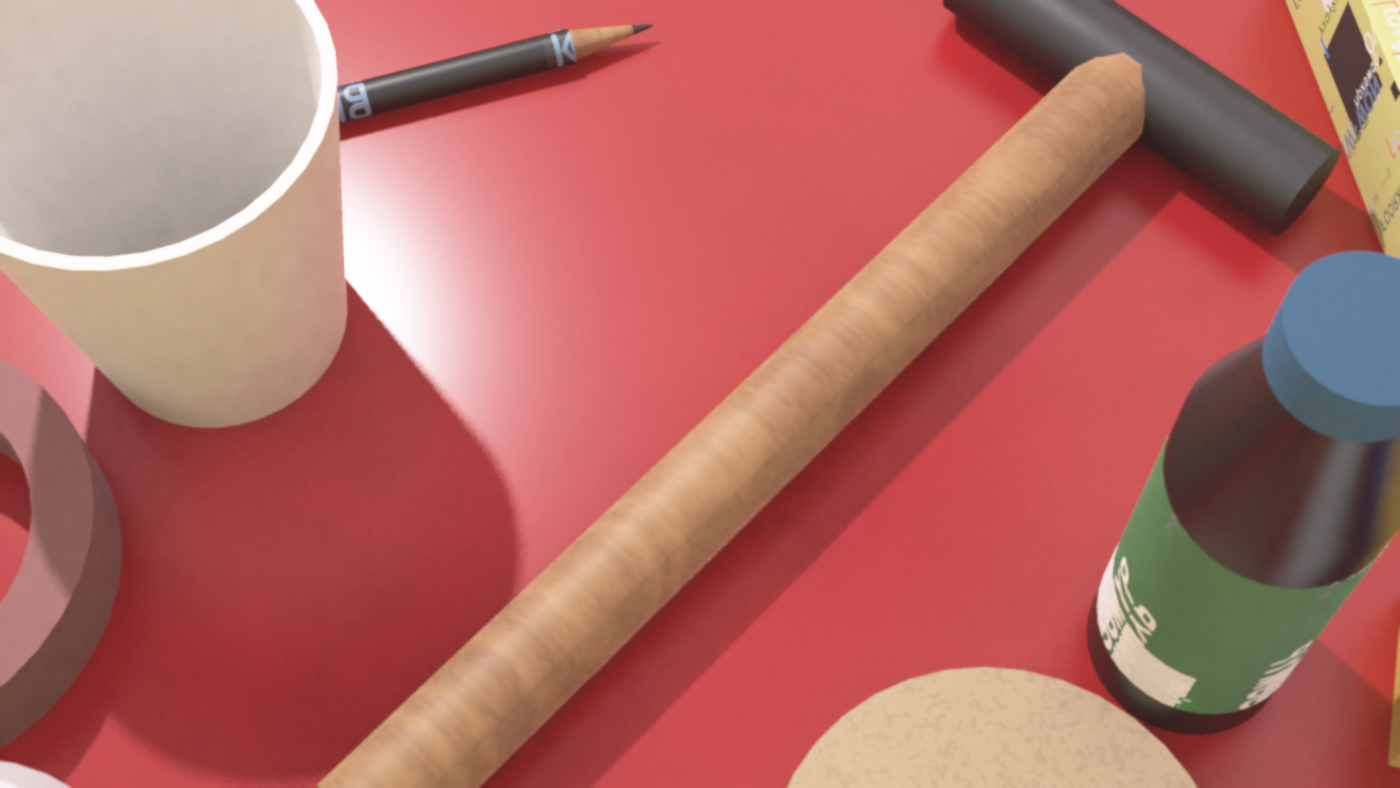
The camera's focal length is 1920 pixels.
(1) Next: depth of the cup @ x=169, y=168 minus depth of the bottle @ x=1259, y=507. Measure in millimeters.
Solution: 137
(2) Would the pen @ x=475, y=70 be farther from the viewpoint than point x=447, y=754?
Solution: yes
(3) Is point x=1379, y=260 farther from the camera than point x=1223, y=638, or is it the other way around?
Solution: point x=1223, y=638
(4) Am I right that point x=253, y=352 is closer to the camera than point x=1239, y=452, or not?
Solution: no
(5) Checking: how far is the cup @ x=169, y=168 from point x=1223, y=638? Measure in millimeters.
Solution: 278
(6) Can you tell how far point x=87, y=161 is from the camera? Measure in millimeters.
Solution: 464
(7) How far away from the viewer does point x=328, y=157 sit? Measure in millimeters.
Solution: 412
